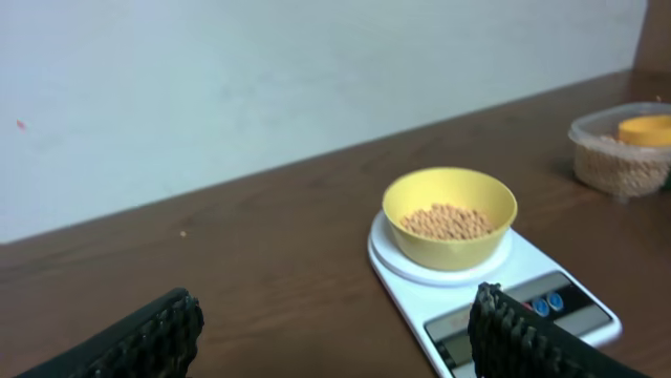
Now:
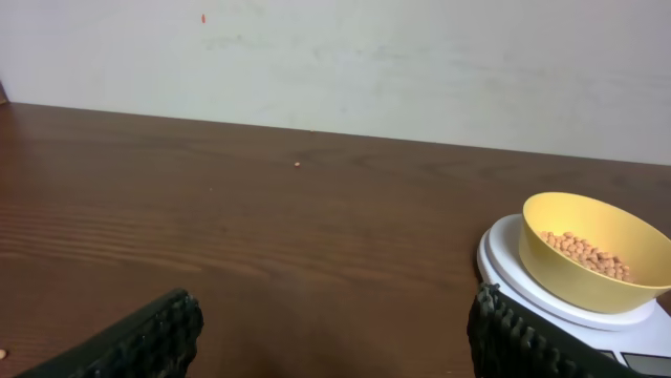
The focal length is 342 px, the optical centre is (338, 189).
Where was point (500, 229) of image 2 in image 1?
[379, 225]
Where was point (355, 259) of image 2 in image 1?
[261, 310]
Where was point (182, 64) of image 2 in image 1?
[17, 178]
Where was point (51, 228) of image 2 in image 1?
out of view
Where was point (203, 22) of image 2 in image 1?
[23, 129]
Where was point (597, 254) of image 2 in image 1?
[460, 214]
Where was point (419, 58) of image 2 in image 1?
[266, 87]
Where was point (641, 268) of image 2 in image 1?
[491, 211]
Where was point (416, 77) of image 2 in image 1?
[271, 105]
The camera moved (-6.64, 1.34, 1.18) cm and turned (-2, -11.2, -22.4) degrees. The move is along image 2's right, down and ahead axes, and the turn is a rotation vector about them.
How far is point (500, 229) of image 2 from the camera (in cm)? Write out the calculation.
Match in image 1: (379, 225)
Lens distortion: small
Corrected for the turn = (379, 225) rotated by (2, 11.2, 22.4) degrees = (432, 241)
Disparity in x = 432 - 500 = -68 px
Pixels from centre = 432 - 338 = 94 px
Depth = (focal length * move right - pixels from centre * move ahead) / disparity = (342 * (-6.64) - 94 * 1.18) / (-68) = (-2270.88 - 110.92) / (-68) = -2381.8 / (-68) = 35.0 cm
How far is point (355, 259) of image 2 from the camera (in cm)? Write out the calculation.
Match in image 1: (261, 310)
Lens distortion: small
Corrected for the turn = (261, 310) rotated by (2, 11.2, 22.4) degrees = (292, 269)
Disparity in x = 292 - 355 = -63 px
Pixels from centre = 292 - 338 = -46 px
Depth = (focal length * move right - pixels from centre * move ahead) / disparity = (342 * (-6.64) - (-46) * 1.18) / (-63) = (-2270.88 - (-54.28)) / (-63) = -2216.6 / (-63) = 35.2 cm
